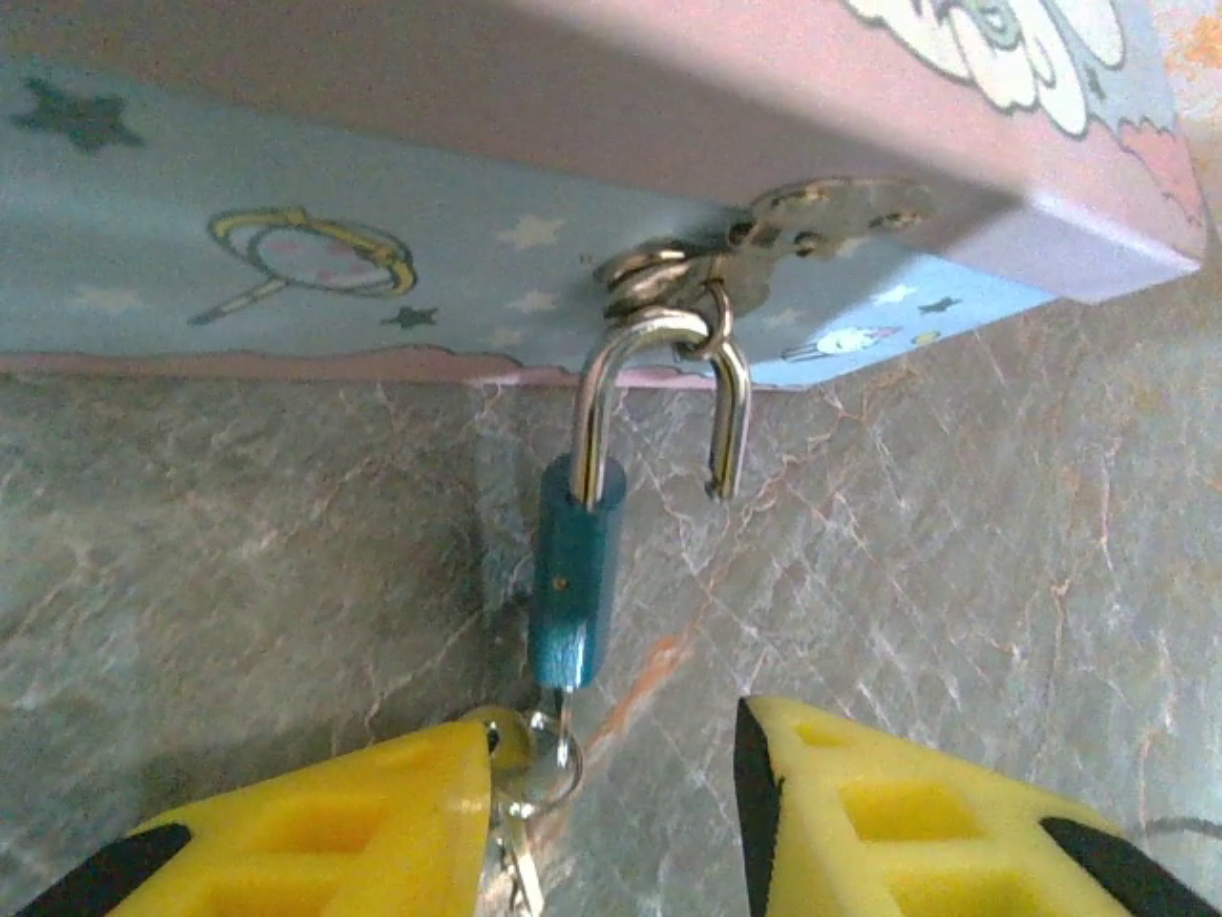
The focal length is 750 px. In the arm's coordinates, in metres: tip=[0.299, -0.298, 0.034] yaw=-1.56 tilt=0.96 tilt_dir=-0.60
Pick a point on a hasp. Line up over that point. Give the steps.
Hasp: pixel (802, 218)
Going straight down, the gripper lands at: (533, 732)
Offset right in the image ≈ -0.008 m (measured parallel to the ground, though from here the point appears right of the landing spot)
Offset up in the image ≈ 0.049 m
Image right, in the arm's axes = (cos(yaw), sin(yaw)) = (cos(-1.56), sin(-1.56)) = (0.011, -1.000)
Image up, in the arm's axes = (-sin(yaw), cos(yaw)) = (1.000, 0.011)
Move = offset right * image right + offset up * image up = -0.008 * (0.011, -1.000) + 0.049 * (1.000, 0.011) = (0.049, 0.009) m
New position = tip + move = (0.299, -0.298) + (0.049, 0.009) = (0.348, -0.289) m
Distance to move = sqrt(0.049^2 + 0.009^2) = 0.050 m
Lined up before moving (within 0.02 m)? 0.050 >= 0.02, so no
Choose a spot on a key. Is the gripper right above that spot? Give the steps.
Key: pixel (556, 734)
Going straight down, the gripper lands at: (533, 732)
Offset right in the image ≈ 0.003 m
Offset up in the image ≈ -0.001 m
Image right, in the arm's axes = (cos(yaw), sin(yaw)) = (cos(-1.56), sin(-1.56)) = (0.011, -1.000)
Image up, in the arm's axes = (-sin(yaw), cos(yaw)) = (1.000, 0.011)
Move = offset right * image right + offset up * image up = 0.003 * (0.011, -1.000) + (-0.001) * (1.000, 0.011) = (-0.001, -0.003) m
New position = tip + move = (0.299, -0.298) + (-0.001, -0.003) = (0.298, -0.301) m
Distance to move = sqrt((-0.001)^2 + (-0.003)^2) = 0.003 m
Lined up (within 0.02 m)? 0.003 < 0.02, so yes
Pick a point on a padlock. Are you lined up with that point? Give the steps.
Padlock: pixel (569, 575)
Going straight down, the gripper lands at: (533, 732)
Offset right in the image ≈ -0.008 m (measured parallel to the ground, though from here the point appears right of the landing spot)
Offset up in the image ≈ 0.019 m
Image right, in the arm's axes = (cos(yaw), sin(yaw)) = (cos(-1.56), sin(-1.56)) = (0.011, -1.000)
Image up, in the arm's axes = (-sin(yaw), cos(yaw)) = (1.000, 0.011)
Move = offset right * image right + offset up * image up = -0.008 * (0.011, -1.000) + 0.019 * (1.000, 0.011) = (0.019, 0.008) m
New position = tip + move = (0.299, -0.298) + (0.019, 0.008) = (0.318, -0.290) m
Distance to move = sqrt(0.019^2 + 0.008^2) = 0.021 m
Lined up (within 0.02 m)? 0.021 >= 0.02, so no
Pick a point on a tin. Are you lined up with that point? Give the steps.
Tin: pixel (289, 268)
Going straight down, the gripper lands at: (533, 732)
Offset right in the image ≈ -0.048 m
Offset up in the image ≈ 0.043 m
Image right, in the arm's axes = (cos(yaw), sin(yaw)) = (cos(-1.56), sin(-1.56)) = (0.011, -1.000)
Image up, in the arm's axes = (-sin(yaw), cos(yaw)) = (1.000, 0.011)
Move = offset right * image right + offset up * image up = -0.048 * (0.011, -1.000) + 0.043 * (1.000, 0.011) = (0.042, 0.048) m
New position = tip + move = (0.299, -0.298) + (0.042, 0.048) = (0.341, -0.250) m
Distance to move = sqrt(0.042^2 + 0.048^2) = 0.064 m
Lined up (within 0.02 m)? 0.064 >= 0.02, so no
